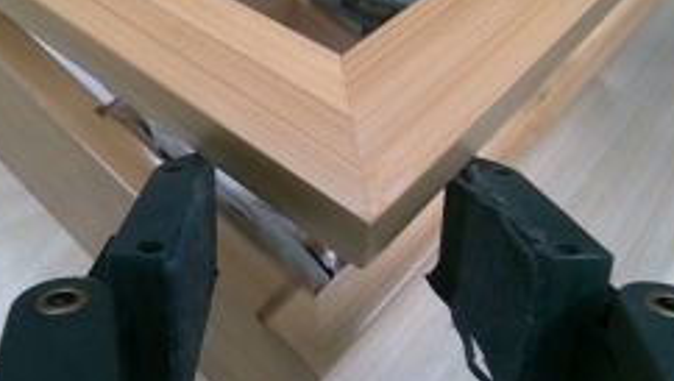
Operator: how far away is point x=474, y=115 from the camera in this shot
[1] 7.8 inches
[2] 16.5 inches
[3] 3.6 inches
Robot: 3
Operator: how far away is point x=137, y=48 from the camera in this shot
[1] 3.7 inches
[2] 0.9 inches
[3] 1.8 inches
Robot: 1
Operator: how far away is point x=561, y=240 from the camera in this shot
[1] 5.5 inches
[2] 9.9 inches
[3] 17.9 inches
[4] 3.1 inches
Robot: 4
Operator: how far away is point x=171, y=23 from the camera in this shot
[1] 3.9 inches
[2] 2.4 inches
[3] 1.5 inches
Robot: 1
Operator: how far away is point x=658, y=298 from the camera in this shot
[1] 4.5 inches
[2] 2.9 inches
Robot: 2
